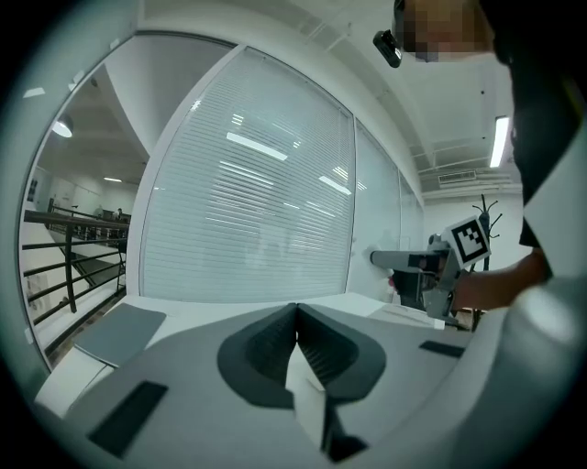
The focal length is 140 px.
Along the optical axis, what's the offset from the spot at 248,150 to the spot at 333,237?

Relative to the camera, the spot at 333,237 is deeper than the spot at 248,150 by 27.3 centimetres.

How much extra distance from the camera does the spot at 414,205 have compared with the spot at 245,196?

The extra depth of the spot at 414,205 over the spot at 245,196 is 149.1 centimetres.

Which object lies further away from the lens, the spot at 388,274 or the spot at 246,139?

Depth comparison of the spot at 388,274 and the spot at 246,139: the farther is the spot at 246,139.

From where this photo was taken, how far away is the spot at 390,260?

As far as I can tell, the spot at 390,260 is 20.1 centimetres from the camera.

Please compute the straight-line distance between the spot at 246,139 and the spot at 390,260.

Measured in 3D, the distance from the spot at 246,139 to the spot at 390,260 is 69.5 centimetres.

